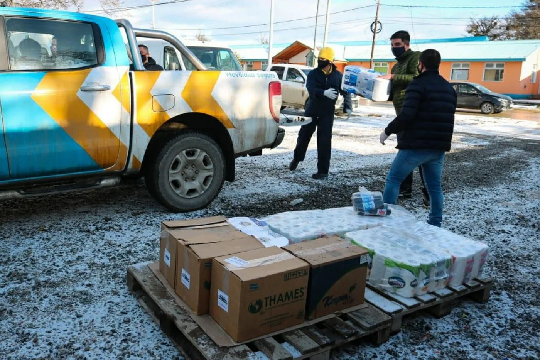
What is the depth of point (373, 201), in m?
3.740
